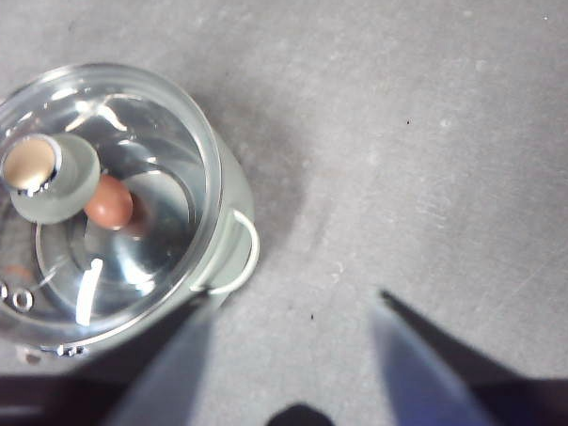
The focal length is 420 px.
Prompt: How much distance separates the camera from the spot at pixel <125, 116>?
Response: ~38.2 centimetres

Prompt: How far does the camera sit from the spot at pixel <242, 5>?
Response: ~54.3 centimetres

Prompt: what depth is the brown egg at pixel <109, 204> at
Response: ~38.9 centimetres

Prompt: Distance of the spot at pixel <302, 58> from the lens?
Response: ~50.9 centimetres

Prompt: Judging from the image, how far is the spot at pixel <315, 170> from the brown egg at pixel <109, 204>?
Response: ~21.2 centimetres

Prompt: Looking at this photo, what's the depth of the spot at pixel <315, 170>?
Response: ~46.8 centimetres

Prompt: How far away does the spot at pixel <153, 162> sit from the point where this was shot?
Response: ~43.1 centimetres

